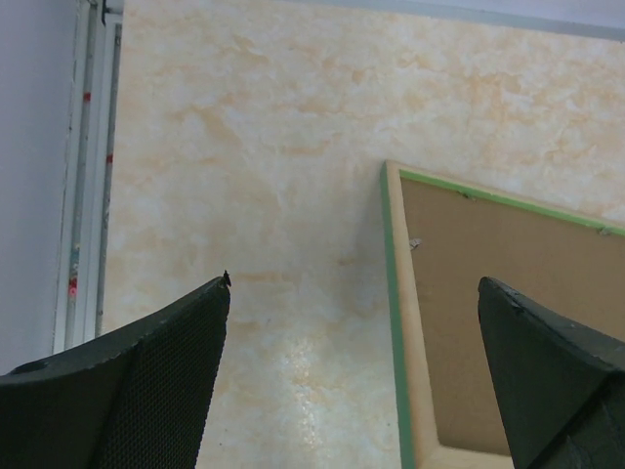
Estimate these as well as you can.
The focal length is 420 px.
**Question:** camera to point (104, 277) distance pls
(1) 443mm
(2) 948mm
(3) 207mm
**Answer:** (1)

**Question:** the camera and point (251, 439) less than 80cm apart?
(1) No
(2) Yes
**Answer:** (2)

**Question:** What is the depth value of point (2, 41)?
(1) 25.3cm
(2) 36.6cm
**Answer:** (2)

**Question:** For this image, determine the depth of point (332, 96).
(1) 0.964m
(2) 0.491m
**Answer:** (2)

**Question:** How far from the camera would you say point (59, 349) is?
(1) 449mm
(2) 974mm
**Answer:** (1)

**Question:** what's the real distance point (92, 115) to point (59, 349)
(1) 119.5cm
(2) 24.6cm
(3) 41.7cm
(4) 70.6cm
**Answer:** (2)

